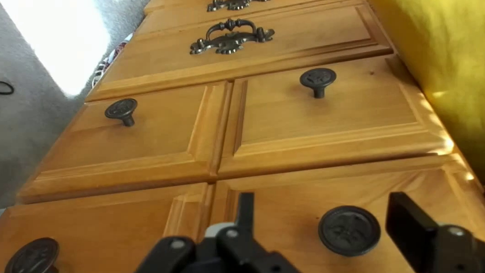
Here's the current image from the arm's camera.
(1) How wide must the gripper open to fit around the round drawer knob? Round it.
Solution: 3 cm
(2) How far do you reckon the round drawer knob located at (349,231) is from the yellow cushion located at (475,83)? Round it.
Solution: 18 cm
